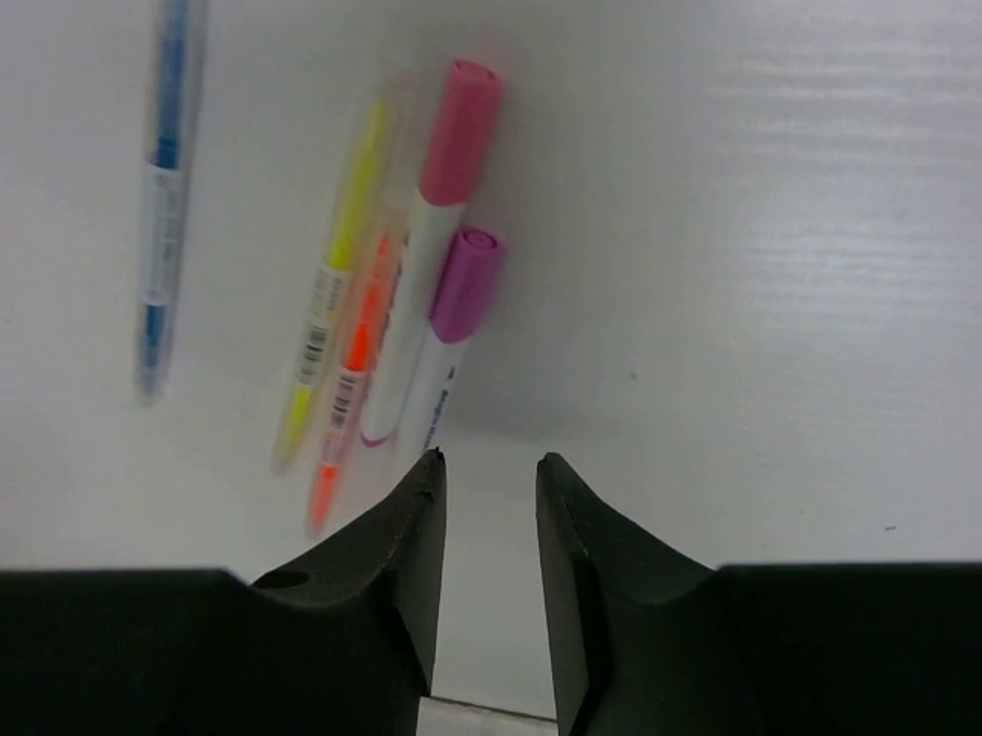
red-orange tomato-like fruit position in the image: No red-orange tomato-like fruit in this image
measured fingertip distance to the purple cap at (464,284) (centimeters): 4.7
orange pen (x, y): (350,384)
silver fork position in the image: Not in frame
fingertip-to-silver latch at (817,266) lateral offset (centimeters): Not in this picture
